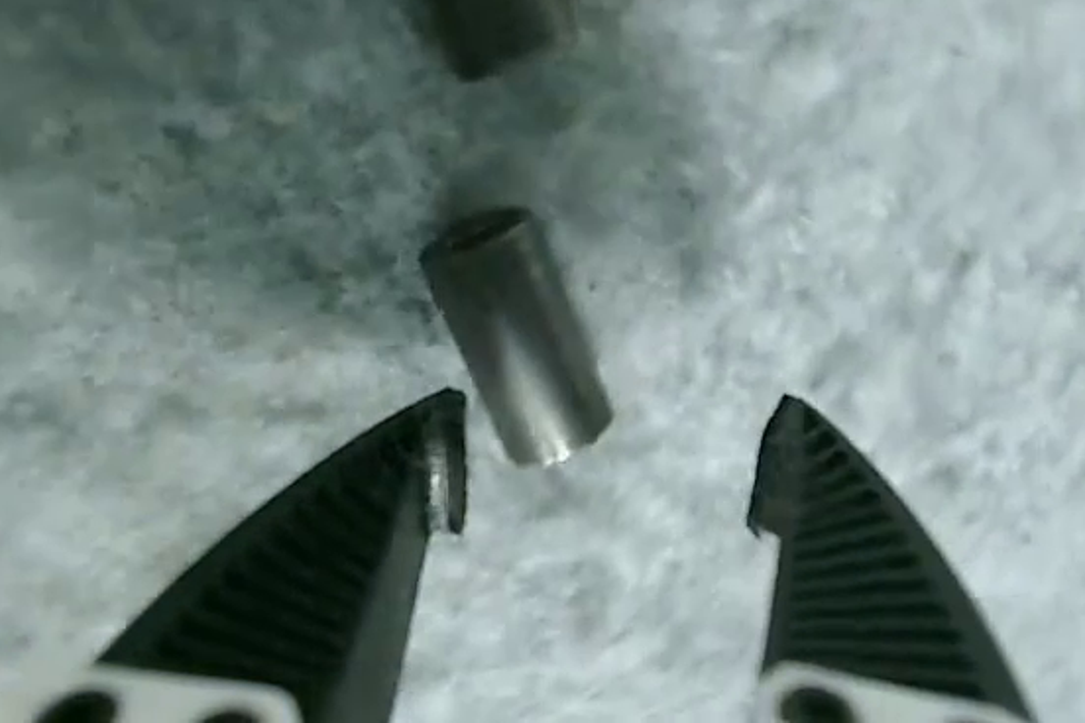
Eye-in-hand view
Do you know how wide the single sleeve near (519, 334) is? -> Something like 1.8 cm.
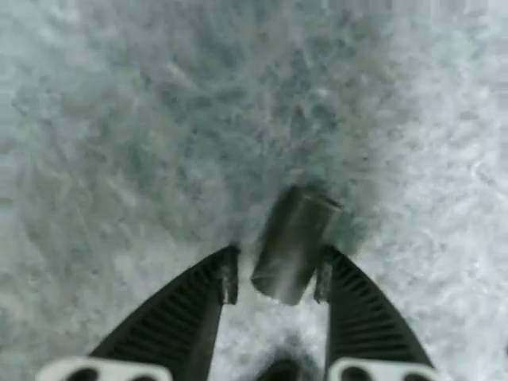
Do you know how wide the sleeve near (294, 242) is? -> Something like 2.0 cm.
